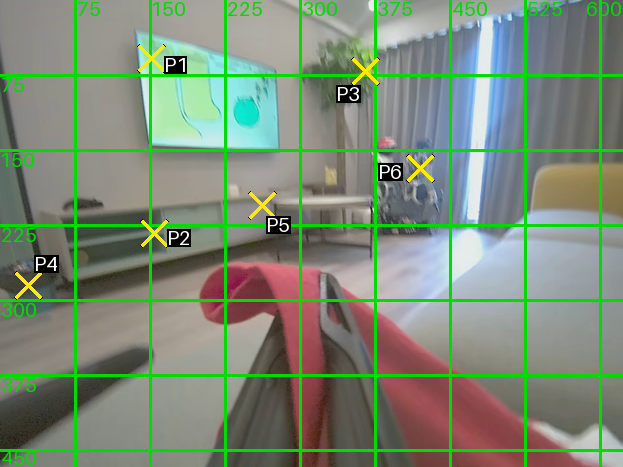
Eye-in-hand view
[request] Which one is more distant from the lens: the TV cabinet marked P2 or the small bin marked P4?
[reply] The TV cabinet
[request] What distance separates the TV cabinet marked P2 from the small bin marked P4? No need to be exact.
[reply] About 70 centimetres
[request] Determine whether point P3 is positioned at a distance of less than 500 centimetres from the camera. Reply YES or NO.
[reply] YES
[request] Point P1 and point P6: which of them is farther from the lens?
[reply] Point P6
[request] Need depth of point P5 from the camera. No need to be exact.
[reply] About 265 centimetres
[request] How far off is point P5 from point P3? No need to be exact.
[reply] About 181 centimetres
